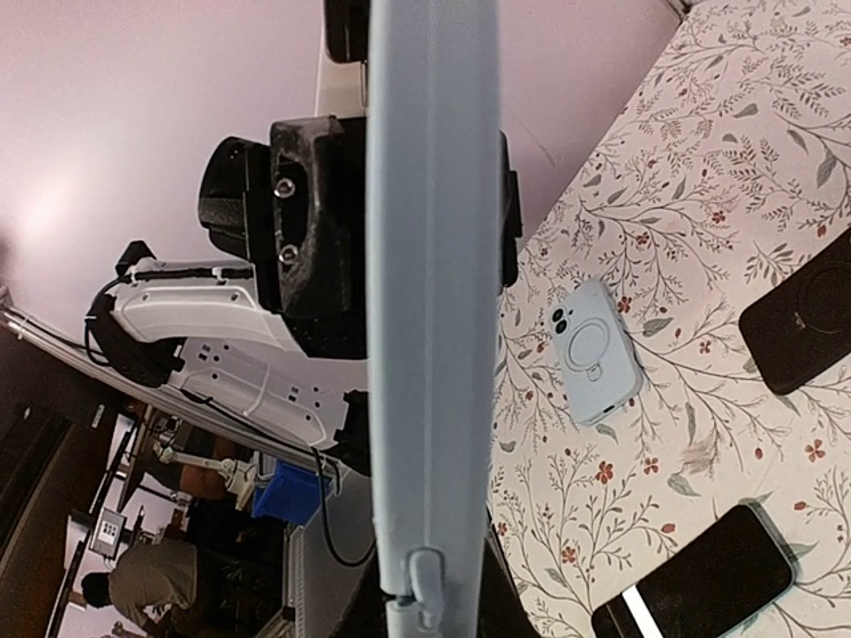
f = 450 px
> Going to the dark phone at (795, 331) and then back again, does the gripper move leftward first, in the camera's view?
No
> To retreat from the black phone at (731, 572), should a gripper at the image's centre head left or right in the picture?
Left
